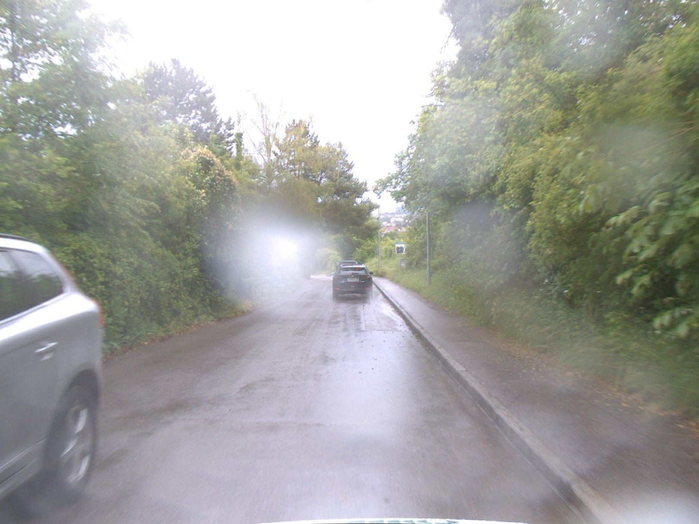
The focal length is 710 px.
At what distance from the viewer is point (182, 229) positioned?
55.5ft

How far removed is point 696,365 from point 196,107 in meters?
48.3

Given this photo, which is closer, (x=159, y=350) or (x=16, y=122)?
(x=16, y=122)

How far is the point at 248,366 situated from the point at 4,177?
4229 mm

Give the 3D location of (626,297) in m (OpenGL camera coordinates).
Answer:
(3.38, -0.41, -8.54)

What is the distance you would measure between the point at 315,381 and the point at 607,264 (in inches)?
165

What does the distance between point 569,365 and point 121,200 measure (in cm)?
793

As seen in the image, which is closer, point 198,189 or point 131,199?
point 131,199

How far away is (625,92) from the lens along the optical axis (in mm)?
7595

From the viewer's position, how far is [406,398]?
8596mm

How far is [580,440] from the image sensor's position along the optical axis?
5.86m

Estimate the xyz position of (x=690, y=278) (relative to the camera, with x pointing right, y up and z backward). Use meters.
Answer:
(3.19, -0.15, -6.52)

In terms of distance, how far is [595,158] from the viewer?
7.33m

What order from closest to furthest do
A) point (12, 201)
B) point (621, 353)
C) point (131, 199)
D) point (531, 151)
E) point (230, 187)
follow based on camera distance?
point (621, 353)
point (12, 201)
point (531, 151)
point (131, 199)
point (230, 187)

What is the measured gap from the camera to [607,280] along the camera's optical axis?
28.6 feet

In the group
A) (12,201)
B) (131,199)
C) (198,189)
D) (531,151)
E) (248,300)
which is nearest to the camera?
(12,201)

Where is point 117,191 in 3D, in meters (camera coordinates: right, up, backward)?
(-3.72, 1.09, -11.41)

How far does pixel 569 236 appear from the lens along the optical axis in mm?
8863

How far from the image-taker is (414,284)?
33.2m

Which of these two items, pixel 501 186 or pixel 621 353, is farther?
pixel 501 186

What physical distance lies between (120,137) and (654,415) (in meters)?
9.50

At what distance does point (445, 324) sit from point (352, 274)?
14120 millimetres

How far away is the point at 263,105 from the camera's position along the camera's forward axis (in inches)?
1468
